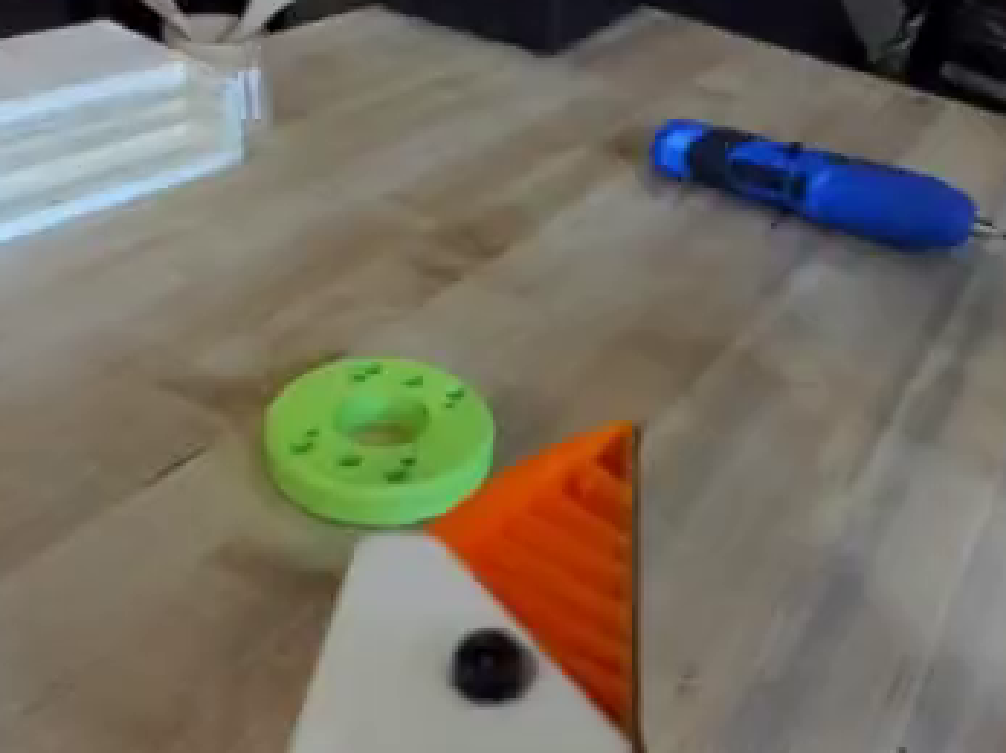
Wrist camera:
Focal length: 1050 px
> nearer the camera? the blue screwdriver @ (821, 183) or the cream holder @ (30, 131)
The nearer one is the cream holder.
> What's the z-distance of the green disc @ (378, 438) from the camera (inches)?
17.3 inches or so.
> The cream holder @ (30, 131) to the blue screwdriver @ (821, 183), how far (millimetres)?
Just about 446 millimetres.
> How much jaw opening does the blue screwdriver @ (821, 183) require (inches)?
My estimate is 1.7 inches.
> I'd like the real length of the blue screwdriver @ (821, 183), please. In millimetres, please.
250 millimetres, roughly.
